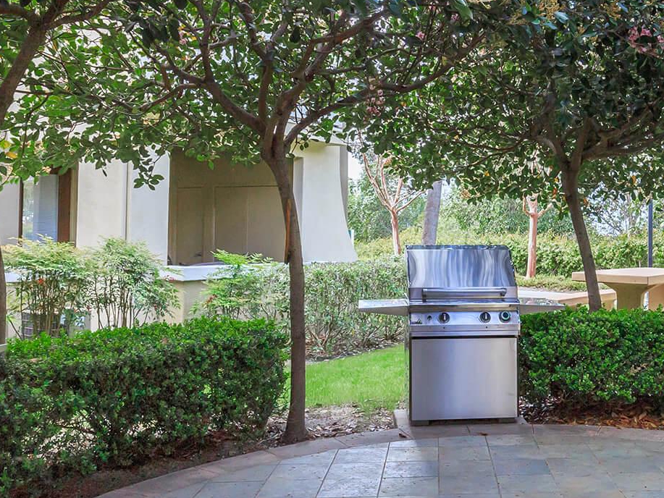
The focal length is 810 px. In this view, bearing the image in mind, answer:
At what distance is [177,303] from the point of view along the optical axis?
33.7 ft

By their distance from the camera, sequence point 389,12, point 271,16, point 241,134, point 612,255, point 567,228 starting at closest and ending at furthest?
point 389,12 → point 271,16 → point 241,134 → point 612,255 → point 567,228

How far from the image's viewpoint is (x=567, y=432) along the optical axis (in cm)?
610

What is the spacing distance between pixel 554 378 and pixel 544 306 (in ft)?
1.94

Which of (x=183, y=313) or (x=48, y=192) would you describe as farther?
(x=48, y=192)

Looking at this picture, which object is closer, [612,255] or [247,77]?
[247,77]

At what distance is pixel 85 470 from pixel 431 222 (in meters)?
16.8

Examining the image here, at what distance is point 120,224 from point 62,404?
7891 mm

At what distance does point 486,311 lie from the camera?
6196 millimetres

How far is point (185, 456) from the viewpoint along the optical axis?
593 cm

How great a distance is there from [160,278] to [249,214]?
6871 millimetres

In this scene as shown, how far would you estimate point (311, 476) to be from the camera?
530 centimetres

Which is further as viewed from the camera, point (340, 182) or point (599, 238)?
point (599, 238)

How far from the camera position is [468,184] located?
27.5 ft

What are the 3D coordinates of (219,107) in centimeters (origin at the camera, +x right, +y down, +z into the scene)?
(-85, -112, 661)

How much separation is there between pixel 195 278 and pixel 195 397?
626cm

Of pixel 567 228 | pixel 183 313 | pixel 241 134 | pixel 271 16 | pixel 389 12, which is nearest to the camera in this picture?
pixel 389 12

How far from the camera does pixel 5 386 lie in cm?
459

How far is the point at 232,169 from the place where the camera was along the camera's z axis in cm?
1688

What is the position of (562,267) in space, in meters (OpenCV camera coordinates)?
(6.15, 0.49, 20.97)

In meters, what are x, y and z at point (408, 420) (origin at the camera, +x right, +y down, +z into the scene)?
(0.65, 1.38, 6.59)

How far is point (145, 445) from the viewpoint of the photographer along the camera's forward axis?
562cm

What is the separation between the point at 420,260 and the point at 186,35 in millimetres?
2691
